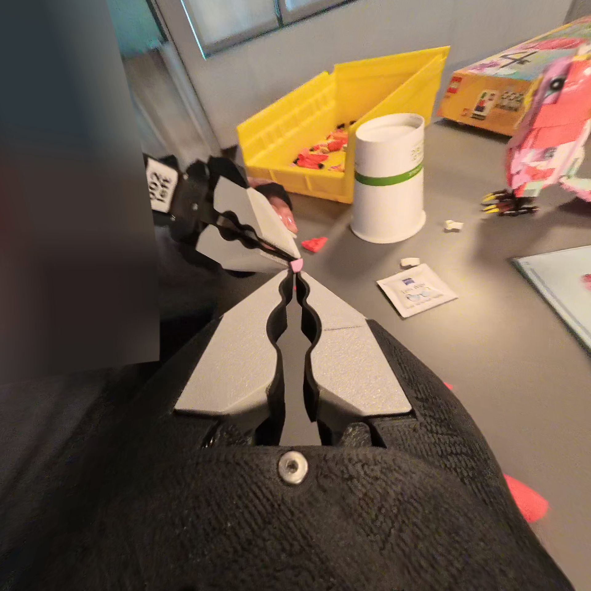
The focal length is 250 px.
Prompt: Is the wipe sachet at pixel (416, 291) further back in the scene than the grey table at pixel (486, 363)?
Response: yes

Prompt: What's the distance from my viewpoint to the toy box at pixel (486, 92), in inches? Digits only.
Response: 14.6

Prompt: Relative to the camera, is the white cup at pixel (388, 191) farther off than the yellow bin at pixel (319, 121)?
Response: no

Prompt: How far back from the lens is the point at (504, 396), in inches? Digits only.
Response: 6.9

Prompt: Say the depth of the point at (268, 224). Answer in inches. Digits only.
Response: 6.2

Prompt: quick q: the point at (520, 221) under 15 inches from the cam?
Response: yes

Prompt: What's the extra depth of the point at (396, 138) beyond the point at (267, 515), in inches? Digits only.
Response: 7.1

